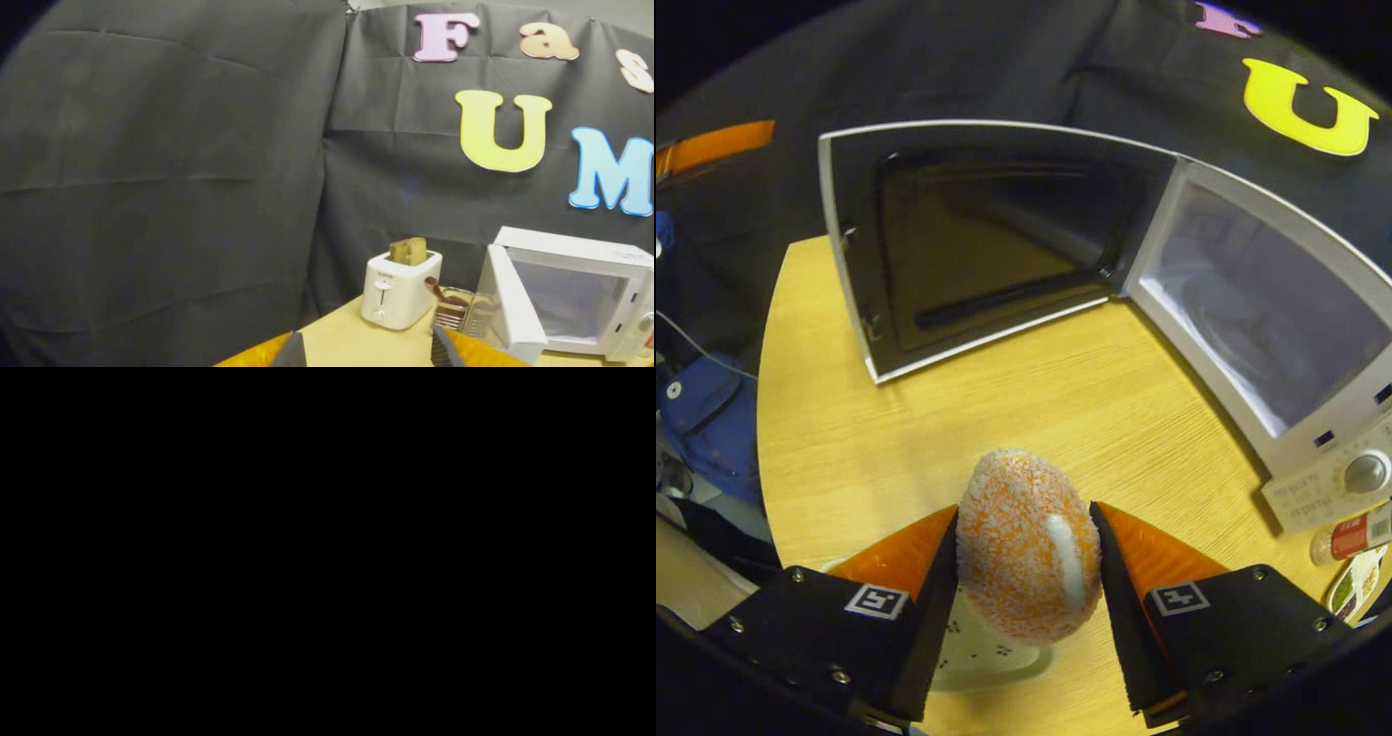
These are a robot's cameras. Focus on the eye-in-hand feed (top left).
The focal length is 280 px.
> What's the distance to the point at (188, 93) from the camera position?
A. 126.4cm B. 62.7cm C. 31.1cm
B
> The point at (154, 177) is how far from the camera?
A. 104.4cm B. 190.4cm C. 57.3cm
C
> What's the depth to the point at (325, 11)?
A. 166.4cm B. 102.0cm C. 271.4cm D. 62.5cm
B
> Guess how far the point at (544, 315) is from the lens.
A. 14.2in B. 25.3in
A
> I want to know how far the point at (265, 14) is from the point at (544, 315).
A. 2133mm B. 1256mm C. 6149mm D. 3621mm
B
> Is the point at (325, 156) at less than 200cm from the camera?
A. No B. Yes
B
